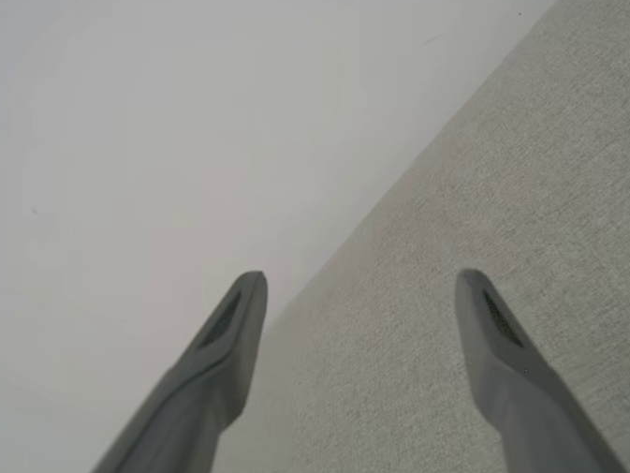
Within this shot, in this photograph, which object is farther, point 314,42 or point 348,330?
point 314,42

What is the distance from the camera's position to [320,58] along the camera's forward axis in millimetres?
548

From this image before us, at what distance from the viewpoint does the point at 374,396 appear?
0.960 feet

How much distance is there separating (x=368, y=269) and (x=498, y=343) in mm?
299

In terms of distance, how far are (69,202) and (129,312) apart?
0.714 feet

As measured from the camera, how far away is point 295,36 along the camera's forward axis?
1.754 feet

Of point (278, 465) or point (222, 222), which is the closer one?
point (278, 465)

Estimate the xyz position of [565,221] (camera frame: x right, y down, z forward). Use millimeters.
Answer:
(122, -7, 217)

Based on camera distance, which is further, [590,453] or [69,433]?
[69,433]

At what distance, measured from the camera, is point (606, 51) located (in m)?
0.252

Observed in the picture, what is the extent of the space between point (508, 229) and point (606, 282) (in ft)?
0.236

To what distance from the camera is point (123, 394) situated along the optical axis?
0.939m

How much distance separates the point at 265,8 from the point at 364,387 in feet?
1.397

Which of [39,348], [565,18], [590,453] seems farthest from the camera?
[39,348]

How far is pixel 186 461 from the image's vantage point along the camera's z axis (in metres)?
0.073

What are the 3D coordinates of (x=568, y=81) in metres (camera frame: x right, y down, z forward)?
(0.157, -0.096, 0.270)

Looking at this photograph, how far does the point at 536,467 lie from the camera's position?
7.0cm

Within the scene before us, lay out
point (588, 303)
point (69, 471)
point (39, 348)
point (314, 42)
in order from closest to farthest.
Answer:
point (588, 303) → point (314, 42) → point (39, 348) → point (69, 471)

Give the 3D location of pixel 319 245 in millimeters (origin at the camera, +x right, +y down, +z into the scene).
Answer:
(8, 14, 709)

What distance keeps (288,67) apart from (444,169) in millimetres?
285

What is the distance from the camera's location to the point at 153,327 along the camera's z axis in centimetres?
82.5

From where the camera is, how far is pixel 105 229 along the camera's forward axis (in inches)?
27.96

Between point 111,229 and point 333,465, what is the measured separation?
1.760 feet
